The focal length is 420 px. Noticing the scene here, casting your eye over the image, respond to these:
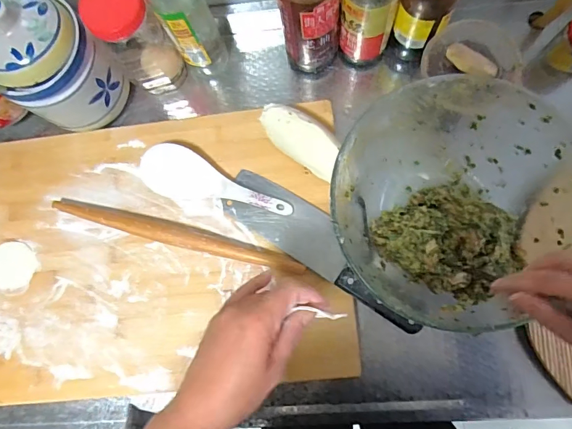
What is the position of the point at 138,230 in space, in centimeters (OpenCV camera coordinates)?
(-18.7, 2.0, 53.3)

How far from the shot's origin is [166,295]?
0.553 meters

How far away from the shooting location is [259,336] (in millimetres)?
301

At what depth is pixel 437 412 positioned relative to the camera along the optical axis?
0.516m

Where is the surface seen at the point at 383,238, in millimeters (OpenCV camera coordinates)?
(122, 30, 524)

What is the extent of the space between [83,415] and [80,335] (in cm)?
11.5

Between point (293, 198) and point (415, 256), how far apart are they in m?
0.168

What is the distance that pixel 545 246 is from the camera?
1.525 feet

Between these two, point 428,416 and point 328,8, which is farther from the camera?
point 428,416

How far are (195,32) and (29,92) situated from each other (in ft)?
0.670

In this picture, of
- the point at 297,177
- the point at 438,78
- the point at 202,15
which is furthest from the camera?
the point at 297,177

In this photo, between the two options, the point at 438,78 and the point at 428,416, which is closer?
the point at 438,78

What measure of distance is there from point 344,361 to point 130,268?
0.304 meters

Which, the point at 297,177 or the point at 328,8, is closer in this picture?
the point at 328,8

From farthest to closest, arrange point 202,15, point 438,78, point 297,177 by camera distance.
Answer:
point 297,177
point 202,15
point 438,78

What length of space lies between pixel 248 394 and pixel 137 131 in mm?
408

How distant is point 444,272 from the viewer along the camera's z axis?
46.4 centimetres

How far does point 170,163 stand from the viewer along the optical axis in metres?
0.540

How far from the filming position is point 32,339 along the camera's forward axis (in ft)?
1.822

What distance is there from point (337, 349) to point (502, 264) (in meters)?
0.215

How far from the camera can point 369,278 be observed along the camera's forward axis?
44.2 cm

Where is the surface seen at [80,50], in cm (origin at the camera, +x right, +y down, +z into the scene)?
(-24.0, -19.1, 48.8)

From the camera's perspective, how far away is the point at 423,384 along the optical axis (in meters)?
0.519
